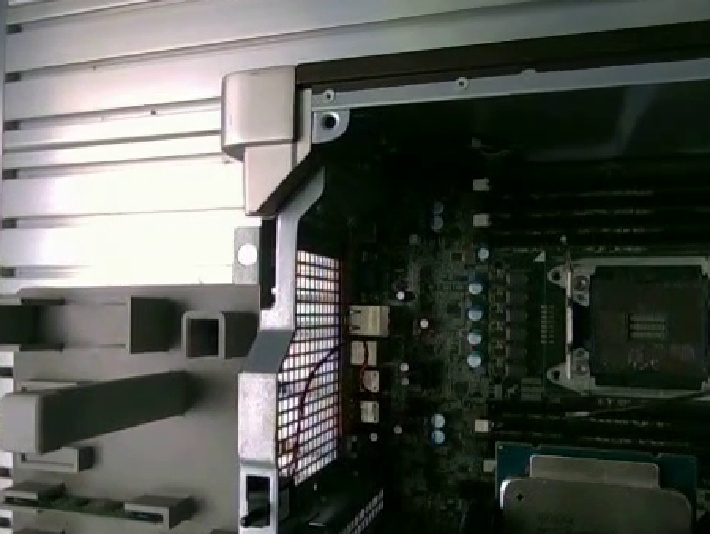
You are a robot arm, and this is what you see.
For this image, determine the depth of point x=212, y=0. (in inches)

16.6

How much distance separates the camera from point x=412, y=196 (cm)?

34.2

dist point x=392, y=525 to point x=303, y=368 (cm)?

13.5

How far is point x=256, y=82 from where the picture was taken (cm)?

22.8

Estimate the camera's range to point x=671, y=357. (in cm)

29.9

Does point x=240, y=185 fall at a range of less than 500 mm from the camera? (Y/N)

Y

